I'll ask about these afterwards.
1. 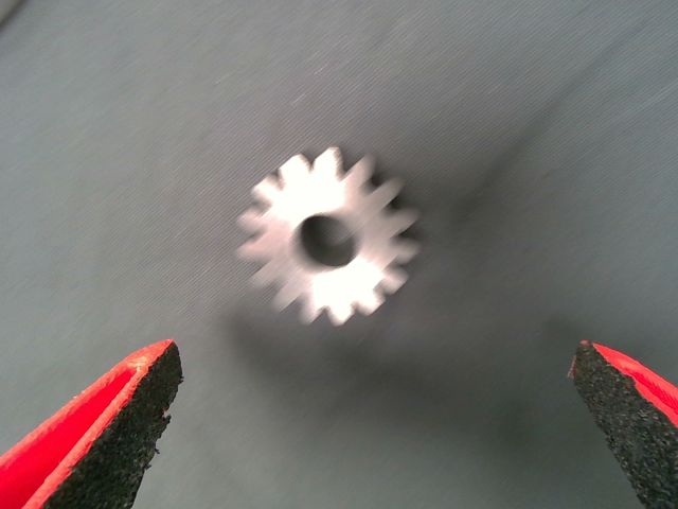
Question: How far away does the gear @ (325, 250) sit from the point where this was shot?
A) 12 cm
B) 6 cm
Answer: A

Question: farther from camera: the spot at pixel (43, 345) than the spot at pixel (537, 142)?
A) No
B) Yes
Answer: B

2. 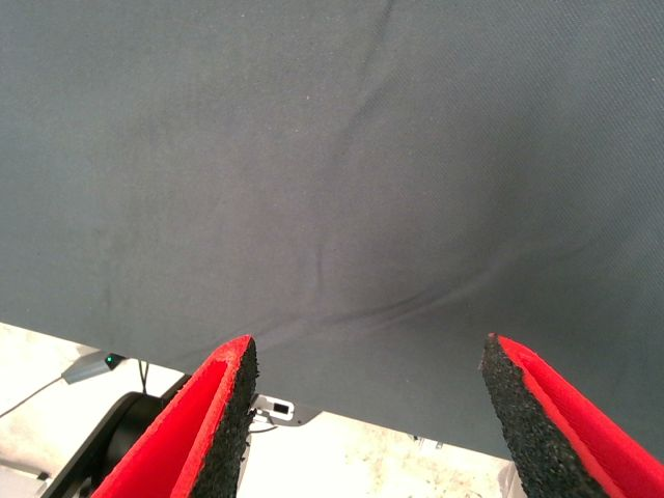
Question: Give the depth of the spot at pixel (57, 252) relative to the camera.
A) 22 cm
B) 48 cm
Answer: A

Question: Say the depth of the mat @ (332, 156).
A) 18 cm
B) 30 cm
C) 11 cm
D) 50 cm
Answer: A

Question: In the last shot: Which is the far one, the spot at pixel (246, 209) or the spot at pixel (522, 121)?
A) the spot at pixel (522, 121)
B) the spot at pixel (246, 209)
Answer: B

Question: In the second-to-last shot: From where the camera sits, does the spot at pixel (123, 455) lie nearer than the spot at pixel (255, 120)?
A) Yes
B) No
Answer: A

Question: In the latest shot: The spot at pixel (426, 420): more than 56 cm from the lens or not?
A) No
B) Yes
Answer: A

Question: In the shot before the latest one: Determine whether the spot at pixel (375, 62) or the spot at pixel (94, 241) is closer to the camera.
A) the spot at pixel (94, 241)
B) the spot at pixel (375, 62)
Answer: B

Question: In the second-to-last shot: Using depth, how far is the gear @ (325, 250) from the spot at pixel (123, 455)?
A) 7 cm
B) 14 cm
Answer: A

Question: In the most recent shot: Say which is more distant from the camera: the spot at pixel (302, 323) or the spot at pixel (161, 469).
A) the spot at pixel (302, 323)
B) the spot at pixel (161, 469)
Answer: A

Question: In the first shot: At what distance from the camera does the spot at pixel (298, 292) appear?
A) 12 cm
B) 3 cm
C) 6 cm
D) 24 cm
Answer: A

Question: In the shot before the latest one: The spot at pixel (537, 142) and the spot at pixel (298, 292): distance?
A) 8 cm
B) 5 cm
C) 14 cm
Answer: A

